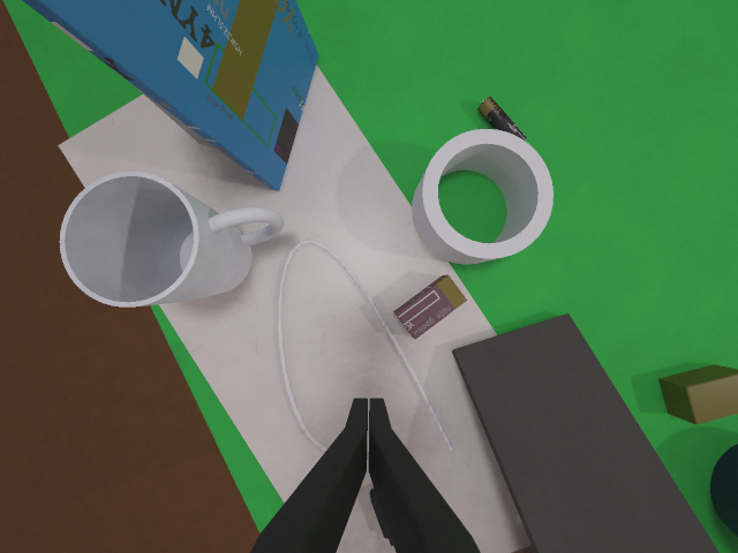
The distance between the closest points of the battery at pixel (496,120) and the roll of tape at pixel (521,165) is 2.0 cm.
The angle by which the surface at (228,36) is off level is 78°.
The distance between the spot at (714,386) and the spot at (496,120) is 28.8 cm.
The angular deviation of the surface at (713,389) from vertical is 90°.
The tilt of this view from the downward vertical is 3°.
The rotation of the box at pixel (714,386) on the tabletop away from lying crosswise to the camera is 13°.
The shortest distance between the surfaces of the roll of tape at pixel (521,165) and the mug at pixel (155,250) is 10.4 cm.
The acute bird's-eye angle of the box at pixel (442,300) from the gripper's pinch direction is 37°.
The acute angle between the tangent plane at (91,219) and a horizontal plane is 89°.
